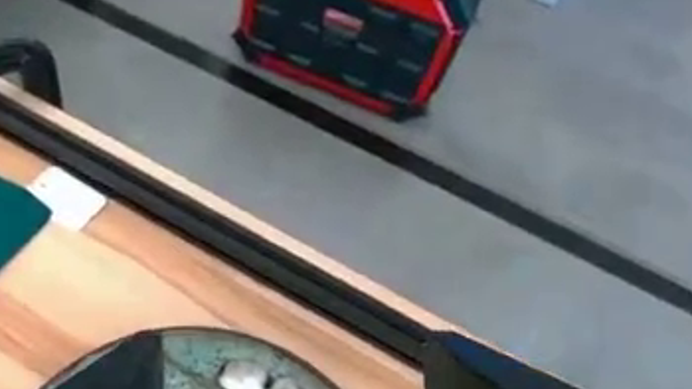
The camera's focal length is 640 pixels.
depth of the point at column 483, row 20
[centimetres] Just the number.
215.9
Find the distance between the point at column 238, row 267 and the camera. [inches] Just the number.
16.4
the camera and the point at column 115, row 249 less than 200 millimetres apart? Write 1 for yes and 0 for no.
0
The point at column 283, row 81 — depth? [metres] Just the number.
1.742
